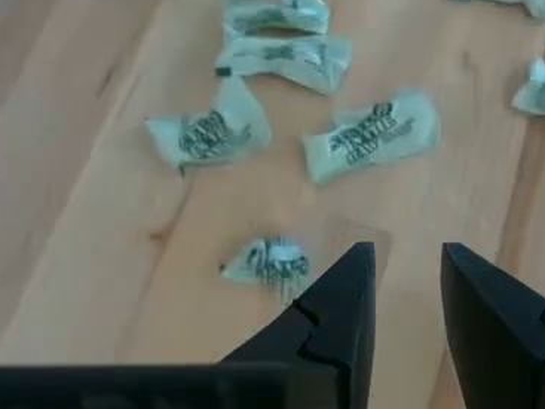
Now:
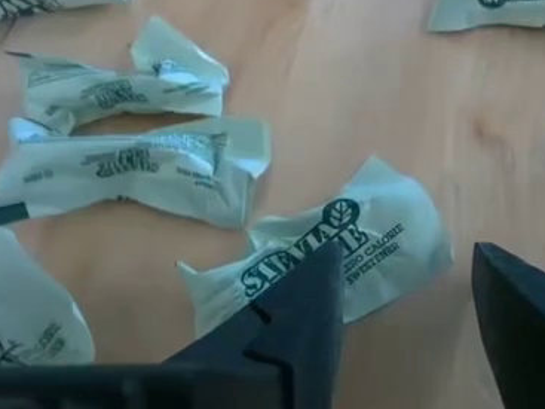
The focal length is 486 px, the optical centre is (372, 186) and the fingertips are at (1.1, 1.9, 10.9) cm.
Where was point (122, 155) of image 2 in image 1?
[279, 49]
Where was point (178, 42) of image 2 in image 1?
out of view
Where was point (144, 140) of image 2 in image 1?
[290, 43]
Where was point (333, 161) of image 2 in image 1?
[381, 71]
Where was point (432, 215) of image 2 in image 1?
[431, 115]
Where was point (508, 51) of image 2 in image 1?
[490, 15]
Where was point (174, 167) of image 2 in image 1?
[303, 59]
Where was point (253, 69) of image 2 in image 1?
[342, 8]
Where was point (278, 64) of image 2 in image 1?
[356, 8]
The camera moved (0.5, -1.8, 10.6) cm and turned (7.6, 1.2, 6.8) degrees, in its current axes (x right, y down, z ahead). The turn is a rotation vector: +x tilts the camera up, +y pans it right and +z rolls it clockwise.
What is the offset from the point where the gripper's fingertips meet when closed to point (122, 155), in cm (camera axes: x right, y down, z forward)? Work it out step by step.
In image 1: (279, 49)
Lens distortion: small
Corrected for the turn = (279, 49) rotated by (-7.6, -1.2, -6.8) degrees = (260, 128)
Disparity in x = 260 - 122 = 138 px
Pixels from centre = 260 - 372 = -112 px
Depth = (focal length × move right - pixels from centre × move ahead) / disparity = (486 × 0.5 - (-112) × 10.6) / 138 = (243 - (-1187.2)) / 138 = 1430.2 / 138 = 10.4 cm
Right of the camera = (x - centre x) × depth / focal length = (122 - 372) × 10.4 / 486 = -5.3 cm
Down from the camera = (y - centre y) × depth / focal length = (155 - 186) × 10.4 / 486 = -0.7 cm
From the fingertips = (right, down, depth) - fingertips = (-5.3, -0.7, 10.4) - (1.1, 1.9, 10.9) = (-6.4, -2.6, -0.5) cm
Between the fingers? no
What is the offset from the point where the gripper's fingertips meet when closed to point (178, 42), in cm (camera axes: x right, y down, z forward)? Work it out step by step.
In image 1: out of view, so can't triangulate
Depth ≈ 11.9 cm
Right of the camera = (x - centre x) × depth / focal length = (178 - 372) × 11.9 / 486 = -4.8 cm
Down from the camera = (y - centre y) × depth / focal length = (42 - 186) × 11.9 / 486 = -3.5 cm
From the fingertips = (right, down, depth) - fingertips = (-4.8, -3.5, 11.9) - (1.1, 1.9, 10.9) = (-5.9, -5.4, 1.0) cm
Between the fingers? no
